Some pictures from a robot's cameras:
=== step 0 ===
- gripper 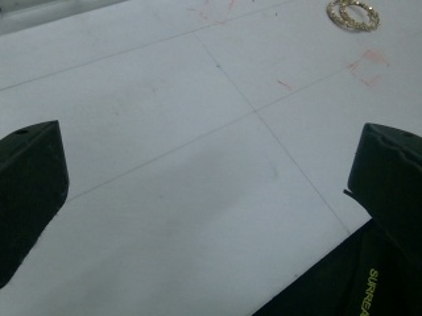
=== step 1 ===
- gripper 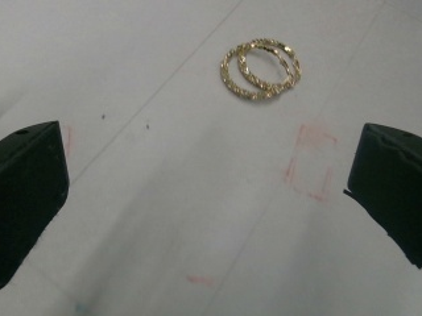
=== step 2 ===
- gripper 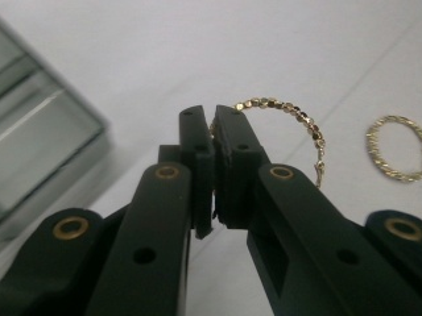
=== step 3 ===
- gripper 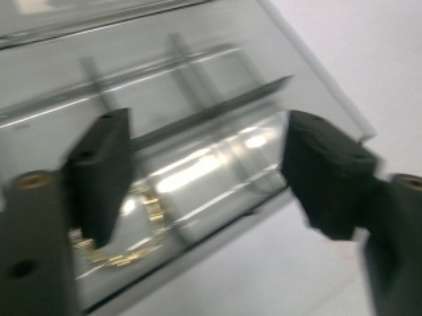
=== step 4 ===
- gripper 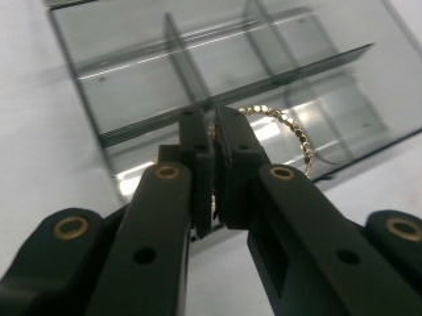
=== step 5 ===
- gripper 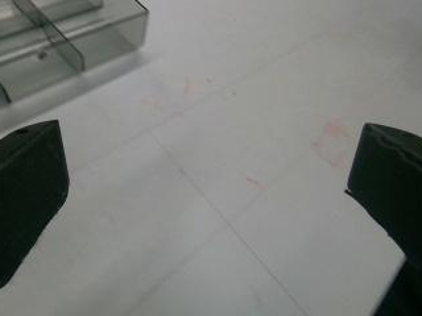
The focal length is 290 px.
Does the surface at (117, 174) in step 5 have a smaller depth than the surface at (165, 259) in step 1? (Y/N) N
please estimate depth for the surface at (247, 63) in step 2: 18.4 cm
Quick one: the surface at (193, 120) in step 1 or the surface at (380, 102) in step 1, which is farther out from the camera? the surface at (380, 102) in step 1
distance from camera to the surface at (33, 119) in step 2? 14.6 cm
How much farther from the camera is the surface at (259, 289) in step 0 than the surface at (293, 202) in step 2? 9.8 cm
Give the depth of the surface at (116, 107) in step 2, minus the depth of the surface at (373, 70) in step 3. -11.0 cm
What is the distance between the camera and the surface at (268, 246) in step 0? 17.9 cm
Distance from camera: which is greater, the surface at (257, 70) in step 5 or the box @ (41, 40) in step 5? the surface at (257, 70) in step 5
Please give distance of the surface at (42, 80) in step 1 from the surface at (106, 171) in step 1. 7.1 cm
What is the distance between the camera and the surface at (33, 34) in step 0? 20.7 cm
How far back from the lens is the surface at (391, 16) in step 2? 21.8 cm
